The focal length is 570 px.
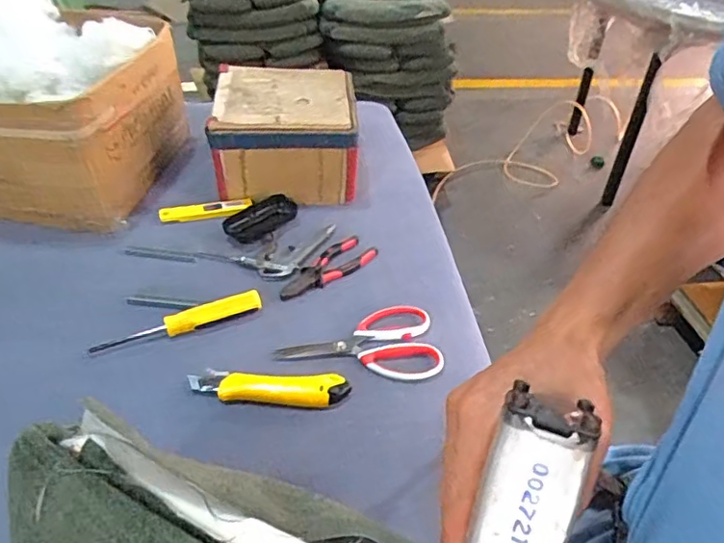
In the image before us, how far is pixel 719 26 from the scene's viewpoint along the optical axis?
1654 mm

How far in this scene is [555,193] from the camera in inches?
95.52

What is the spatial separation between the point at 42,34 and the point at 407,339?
69.4 centimetres

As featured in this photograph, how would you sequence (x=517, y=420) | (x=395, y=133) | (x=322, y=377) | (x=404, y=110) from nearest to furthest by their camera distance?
(x=517, y=420), (x=322, y=377), (x=395, y=133), (x=404, y=110)

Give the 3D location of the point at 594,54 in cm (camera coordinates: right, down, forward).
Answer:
(92.9, -86.6, 227.2)

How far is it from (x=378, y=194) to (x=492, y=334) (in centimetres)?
98.9

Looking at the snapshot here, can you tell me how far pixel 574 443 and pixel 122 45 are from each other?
0.871 m

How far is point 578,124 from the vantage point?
8.631ft

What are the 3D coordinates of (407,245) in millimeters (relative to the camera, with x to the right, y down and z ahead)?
(66, -37, 816)

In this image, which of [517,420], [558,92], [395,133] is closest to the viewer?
[517,420]

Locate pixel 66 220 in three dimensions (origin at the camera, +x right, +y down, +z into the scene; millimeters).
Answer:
(-427, -73, 824)

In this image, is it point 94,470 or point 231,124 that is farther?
point 231,124

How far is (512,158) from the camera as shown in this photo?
8.323 ft

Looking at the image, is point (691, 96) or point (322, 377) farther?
point (691, 96)

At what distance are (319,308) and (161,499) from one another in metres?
0.407

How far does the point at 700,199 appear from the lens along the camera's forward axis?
1.155 feet

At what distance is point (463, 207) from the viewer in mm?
2283

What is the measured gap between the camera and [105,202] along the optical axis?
2.682 feet

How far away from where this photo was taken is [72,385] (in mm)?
609

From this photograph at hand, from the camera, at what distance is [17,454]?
349 millimetres

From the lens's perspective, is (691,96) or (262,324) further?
(691,96)

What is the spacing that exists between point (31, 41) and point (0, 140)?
204 millimetres

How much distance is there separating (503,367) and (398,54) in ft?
6.444
